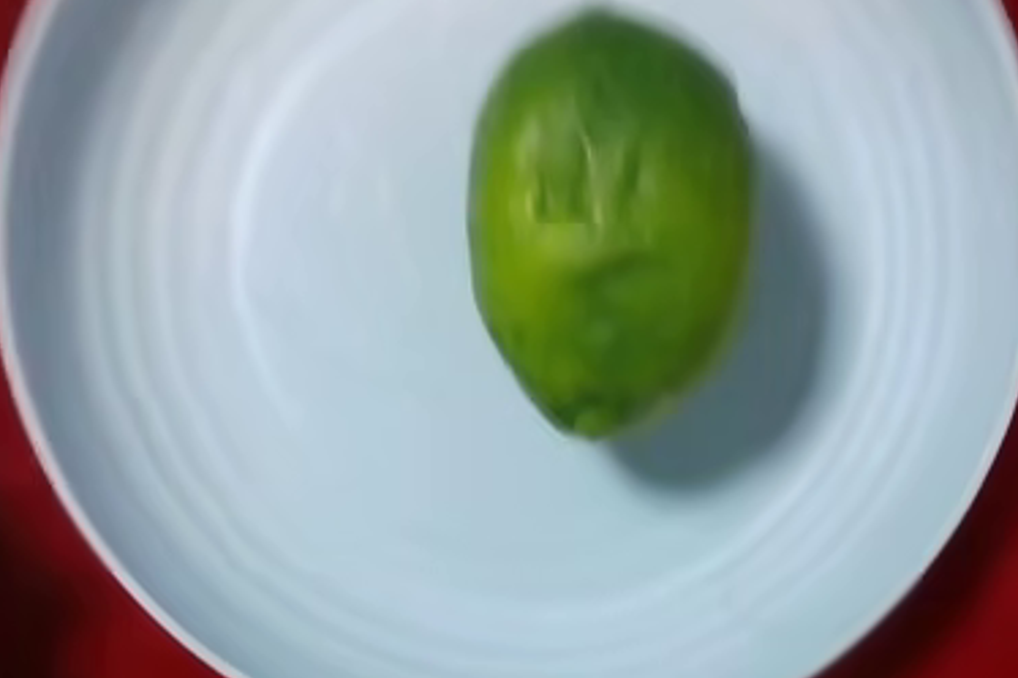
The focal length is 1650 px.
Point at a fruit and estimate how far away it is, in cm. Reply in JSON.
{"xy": [608, 213], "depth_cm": 32.1}
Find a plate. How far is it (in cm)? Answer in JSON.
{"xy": [306, 502], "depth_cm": 38.2}
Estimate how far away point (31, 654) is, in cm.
38.9
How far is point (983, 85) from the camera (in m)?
0.36
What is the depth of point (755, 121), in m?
0.38
